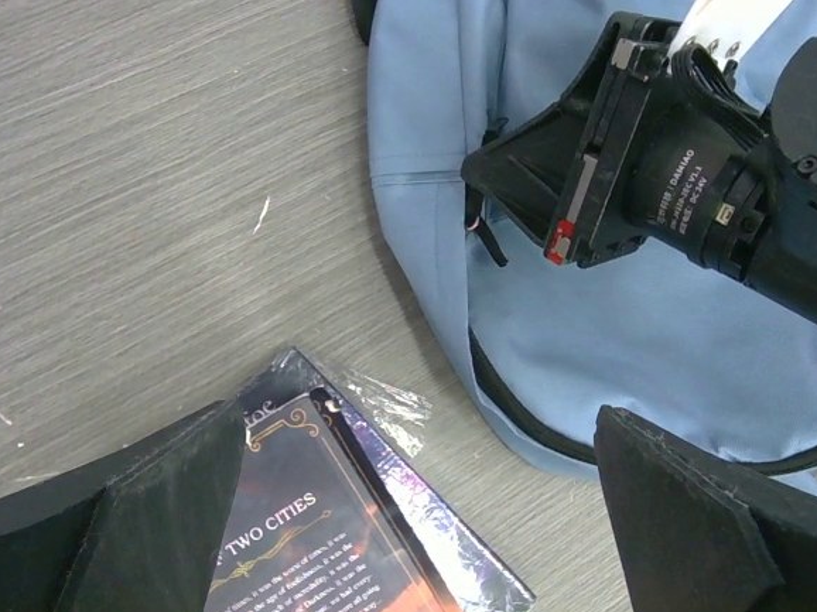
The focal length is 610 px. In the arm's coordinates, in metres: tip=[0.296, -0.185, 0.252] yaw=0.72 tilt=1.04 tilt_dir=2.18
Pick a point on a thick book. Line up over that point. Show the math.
Thick book: pixel (330, 599)
Where the gripper would land: (351, 426)
Gap right in the picture ≈ -0.012 m
Gap up in the picture ≈ -0.087 m
Picture right, in the arm's axes = (cos(yaw), sin(yaw)) = (cos(0.72), sin(0.72)) = (0.752, 0.659)
Picture up, in the arm's axes = (-sin(yaw), cos(yaw)) = (-0.659, 0.752)
Move = gap right * picture right + gap up * picture up = -0.012 * (0.752, 0.659) + (-0.087) * (-0.659, 0.752) = (0.048, -0.073) m
Goal = tip + move = (0.296, -0.185) + (0.048, -0.073) = (0.344, -0.258) m
Distance to move = sqrt(0.048^2 + (-0.073)^2) = 0.087 m
Lined up already (within 0.02 m)? 0.087 >= 0.02, so no
